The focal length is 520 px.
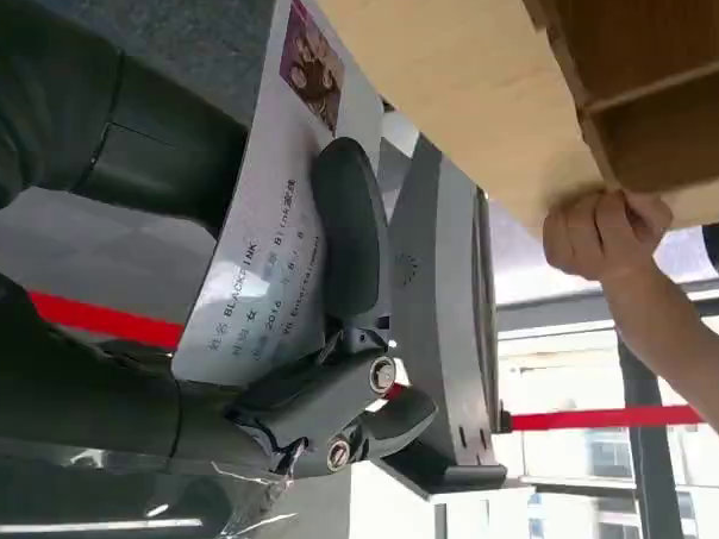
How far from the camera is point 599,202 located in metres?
0.436

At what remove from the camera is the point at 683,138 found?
6.15 inches

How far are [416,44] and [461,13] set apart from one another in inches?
1.24

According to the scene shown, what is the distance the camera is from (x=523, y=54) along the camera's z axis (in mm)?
297

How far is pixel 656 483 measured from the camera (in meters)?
2.819

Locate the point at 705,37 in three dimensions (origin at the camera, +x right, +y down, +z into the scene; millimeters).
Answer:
(90, -60, 135)

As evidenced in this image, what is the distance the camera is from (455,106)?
0.343 meters

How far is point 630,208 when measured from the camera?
1.427 ft

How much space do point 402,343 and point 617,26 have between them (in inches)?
46.99

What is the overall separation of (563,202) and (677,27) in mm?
340

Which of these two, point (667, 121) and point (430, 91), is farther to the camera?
point (430, 91)

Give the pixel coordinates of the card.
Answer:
(260, 254)

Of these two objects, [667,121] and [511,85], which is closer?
[667,121]

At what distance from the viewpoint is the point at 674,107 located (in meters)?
0.160

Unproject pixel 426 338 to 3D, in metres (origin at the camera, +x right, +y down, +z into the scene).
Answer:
(0.164, 0.170, 1.272)

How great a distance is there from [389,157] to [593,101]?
68.08 inches

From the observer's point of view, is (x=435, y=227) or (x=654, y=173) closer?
(x=654, y=173)

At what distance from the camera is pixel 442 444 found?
1.167 meters
